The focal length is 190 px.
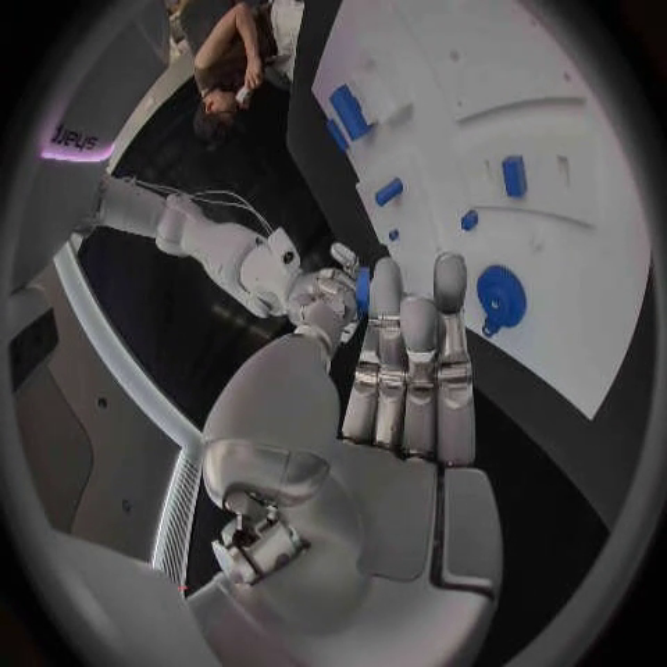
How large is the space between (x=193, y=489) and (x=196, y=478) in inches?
3.59

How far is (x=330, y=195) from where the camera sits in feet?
1.570

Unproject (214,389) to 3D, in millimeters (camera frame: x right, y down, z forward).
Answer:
(-958, 347, 1284)

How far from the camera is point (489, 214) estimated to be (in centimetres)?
12.6

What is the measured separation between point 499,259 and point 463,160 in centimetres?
8.6

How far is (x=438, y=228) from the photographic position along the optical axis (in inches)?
7.93

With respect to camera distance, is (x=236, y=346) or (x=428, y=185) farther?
(x=236, y=346)

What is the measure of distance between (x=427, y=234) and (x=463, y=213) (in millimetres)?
69

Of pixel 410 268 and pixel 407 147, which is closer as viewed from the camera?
pixel 407 147

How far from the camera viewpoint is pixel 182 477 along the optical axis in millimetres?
1142

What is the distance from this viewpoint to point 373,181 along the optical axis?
0.254 meters

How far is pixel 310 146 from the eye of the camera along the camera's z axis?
15.17 inches

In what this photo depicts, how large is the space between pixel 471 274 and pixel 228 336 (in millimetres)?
1266

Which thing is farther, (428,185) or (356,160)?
(356,160)

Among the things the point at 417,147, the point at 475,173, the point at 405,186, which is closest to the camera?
the point at 475,173

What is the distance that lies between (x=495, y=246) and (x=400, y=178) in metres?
0.133

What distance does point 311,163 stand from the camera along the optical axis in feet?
1.478

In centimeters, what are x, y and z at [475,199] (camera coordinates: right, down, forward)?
(13.0, -10.1, 12.8)

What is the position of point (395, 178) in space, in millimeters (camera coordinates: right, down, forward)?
(75, -158, 200)

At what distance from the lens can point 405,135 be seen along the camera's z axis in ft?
0.507

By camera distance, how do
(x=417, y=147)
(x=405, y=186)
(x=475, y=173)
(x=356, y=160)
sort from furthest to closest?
(x=356, y=160) > (x=405, y=186) > (x=417, y=147) > (x=475, y=173)

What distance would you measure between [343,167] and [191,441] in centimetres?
201.6

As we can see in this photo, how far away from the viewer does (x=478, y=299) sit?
0.200 m
